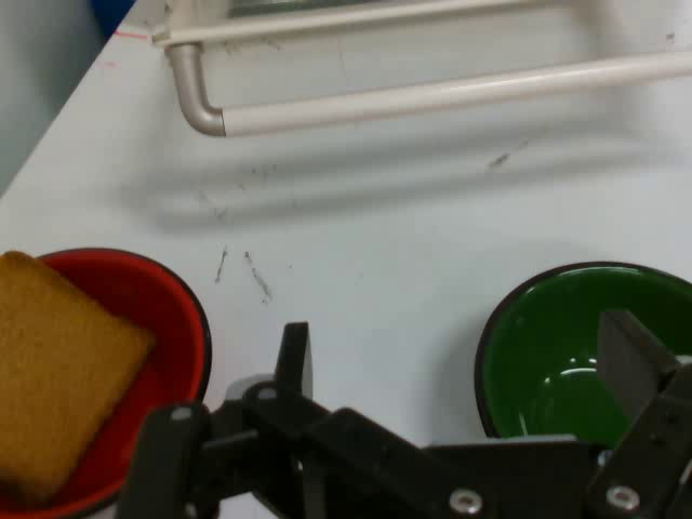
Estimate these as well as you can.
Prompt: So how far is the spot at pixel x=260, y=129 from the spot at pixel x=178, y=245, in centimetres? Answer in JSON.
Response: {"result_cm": 12.6}

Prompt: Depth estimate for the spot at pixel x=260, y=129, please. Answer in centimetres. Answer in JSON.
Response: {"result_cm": 35.1}

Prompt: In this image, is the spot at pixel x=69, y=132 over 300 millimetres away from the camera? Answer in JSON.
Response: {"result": true}

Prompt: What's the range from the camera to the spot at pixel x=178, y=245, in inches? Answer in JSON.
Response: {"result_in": 17.3}

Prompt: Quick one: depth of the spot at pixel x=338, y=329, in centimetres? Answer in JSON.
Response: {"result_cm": 39.9}

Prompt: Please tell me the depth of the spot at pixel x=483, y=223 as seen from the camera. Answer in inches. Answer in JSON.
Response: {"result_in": 17.6}

